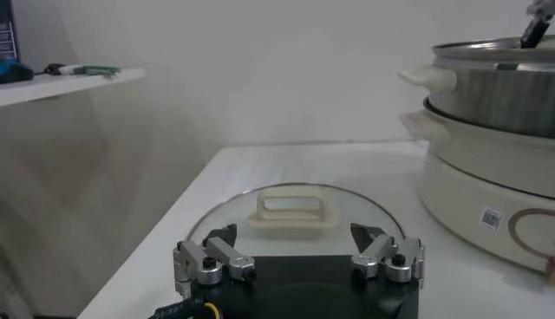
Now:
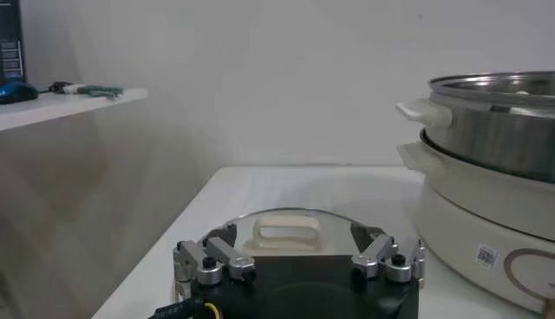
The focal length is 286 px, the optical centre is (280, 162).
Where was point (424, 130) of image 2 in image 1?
[427, 98]
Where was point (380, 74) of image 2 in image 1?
[381, 48]
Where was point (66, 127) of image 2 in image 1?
[64, 112]
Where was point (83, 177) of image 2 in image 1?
[84, 161]
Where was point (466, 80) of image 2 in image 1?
[470, 47]
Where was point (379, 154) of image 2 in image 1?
[381, 130]
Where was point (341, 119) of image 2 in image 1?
[342, 95]
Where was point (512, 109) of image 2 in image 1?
[520, 66]
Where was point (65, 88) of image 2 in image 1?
[61, 69]
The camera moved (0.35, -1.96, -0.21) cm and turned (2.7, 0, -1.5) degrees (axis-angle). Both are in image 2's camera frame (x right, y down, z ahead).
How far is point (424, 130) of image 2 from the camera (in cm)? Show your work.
Same point in image 1: (427, 98)
Lens distortion: small
Without the rotation = (427, 98) rotated by (-2.7, 0, 1.5) degrees = (427, 116)
Disparity in y = 116 - 130 = -14 px
Pixels from centre = 116 - 162 = -46 px
Depth = (focal length * move down - pixels from centre * move ahead) / disparity = (286 * (-1.96) - (-46) * (-0.21)) / (-14) = (-560.56 - 9.66) / (-14) = -570.22 / (-14) = 40.7 cm
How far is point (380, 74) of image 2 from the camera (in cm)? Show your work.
Same point in image 1: (381, 48)
Lens distortion: small
Without the rotation = (381, 48) rotated by (-2.7, 0, 1.5) degrees = (382, 66)
Disparity in y = 66 - 74 = -8 px, too small to triangulate
Depth ≈ 61.5 cm
